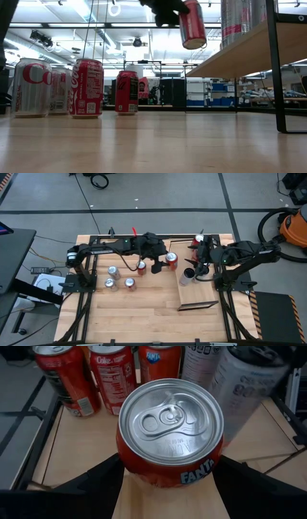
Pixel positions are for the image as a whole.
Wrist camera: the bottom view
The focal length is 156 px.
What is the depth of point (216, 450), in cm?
8.1
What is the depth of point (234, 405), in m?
0.165
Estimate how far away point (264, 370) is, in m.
0.132
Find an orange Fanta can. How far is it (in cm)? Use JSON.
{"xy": [170, 429], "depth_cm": 8.0}
